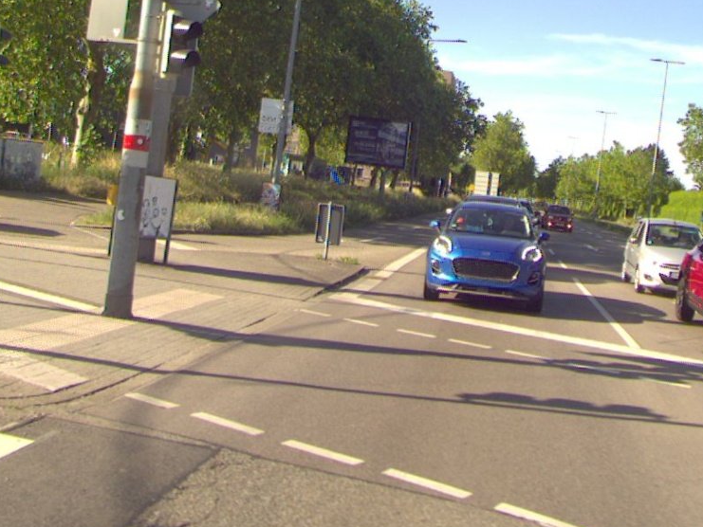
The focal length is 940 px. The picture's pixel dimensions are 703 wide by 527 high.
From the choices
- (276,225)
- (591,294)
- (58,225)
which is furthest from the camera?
(276,225)

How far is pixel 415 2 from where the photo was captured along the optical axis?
70458 millimetres

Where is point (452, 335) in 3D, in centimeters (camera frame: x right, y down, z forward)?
(119, 79, 1113)

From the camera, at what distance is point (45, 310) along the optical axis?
906cm

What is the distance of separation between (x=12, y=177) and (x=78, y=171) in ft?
23.0

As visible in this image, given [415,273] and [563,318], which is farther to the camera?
[415,273]

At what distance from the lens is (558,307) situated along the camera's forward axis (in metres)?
15.4

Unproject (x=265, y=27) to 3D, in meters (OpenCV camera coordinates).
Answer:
(-2.66, -6.99, 28.31)

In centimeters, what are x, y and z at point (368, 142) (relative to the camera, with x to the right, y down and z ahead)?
(104, -711, 5643)

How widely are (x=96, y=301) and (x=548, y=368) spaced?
4.78 m

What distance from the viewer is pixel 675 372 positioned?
1007cm

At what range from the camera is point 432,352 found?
31.5ft

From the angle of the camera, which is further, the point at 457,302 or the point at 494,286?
the point at 457,302

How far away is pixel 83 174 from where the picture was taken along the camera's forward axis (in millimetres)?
29135

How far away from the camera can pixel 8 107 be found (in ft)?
97.5

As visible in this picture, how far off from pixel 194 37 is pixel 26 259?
17.1 ft

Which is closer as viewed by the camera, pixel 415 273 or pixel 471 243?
pixel 471 243

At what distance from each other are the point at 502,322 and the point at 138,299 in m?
4.80

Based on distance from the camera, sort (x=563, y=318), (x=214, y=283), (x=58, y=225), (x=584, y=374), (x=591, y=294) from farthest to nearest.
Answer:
(x=58, y=225), (x=591, y=294), (x=563, y=318), (x=214, y=283), (x=584, y=374)

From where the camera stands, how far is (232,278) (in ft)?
45.7

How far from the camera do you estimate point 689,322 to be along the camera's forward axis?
15.1 meters

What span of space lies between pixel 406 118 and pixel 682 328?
167 ft

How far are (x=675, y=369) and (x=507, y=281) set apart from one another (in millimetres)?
3573
